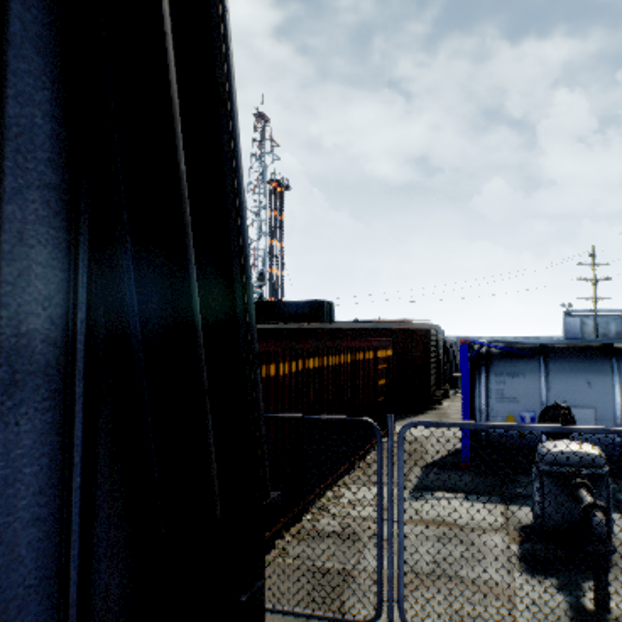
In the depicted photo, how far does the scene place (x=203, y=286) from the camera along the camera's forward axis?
2.95 meters

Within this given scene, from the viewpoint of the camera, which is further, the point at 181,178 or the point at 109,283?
the point at 181,178

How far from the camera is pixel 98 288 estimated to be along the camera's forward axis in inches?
94.8

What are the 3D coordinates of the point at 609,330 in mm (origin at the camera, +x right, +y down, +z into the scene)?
(30919, 1997, 54123)

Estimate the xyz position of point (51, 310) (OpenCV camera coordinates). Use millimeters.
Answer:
(-997, -4, 2158)

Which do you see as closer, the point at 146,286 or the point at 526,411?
the point at 146,286

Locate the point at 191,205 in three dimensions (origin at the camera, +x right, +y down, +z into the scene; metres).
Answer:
(-0.62, -0.56, 2.89)

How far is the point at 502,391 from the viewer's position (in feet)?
40.2

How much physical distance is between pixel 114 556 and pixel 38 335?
1.09 m

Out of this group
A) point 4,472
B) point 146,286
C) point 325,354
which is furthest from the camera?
point 325,354

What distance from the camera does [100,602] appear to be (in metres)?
2.39

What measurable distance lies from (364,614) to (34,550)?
15.7ft

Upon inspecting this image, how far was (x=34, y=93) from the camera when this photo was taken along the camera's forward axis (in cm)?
209

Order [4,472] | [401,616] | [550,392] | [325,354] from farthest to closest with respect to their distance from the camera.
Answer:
[550,392], [325,354], [401,616], [4,472]

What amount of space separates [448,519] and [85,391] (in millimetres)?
7943

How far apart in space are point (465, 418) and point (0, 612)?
11.6m

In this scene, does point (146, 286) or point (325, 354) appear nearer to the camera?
point (146, 286)

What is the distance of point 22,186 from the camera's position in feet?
6.68

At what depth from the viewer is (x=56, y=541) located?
2168mm

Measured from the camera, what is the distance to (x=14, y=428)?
1990mm

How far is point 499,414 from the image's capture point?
483 inches

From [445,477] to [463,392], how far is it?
2.03m

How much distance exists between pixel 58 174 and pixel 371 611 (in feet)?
18.4
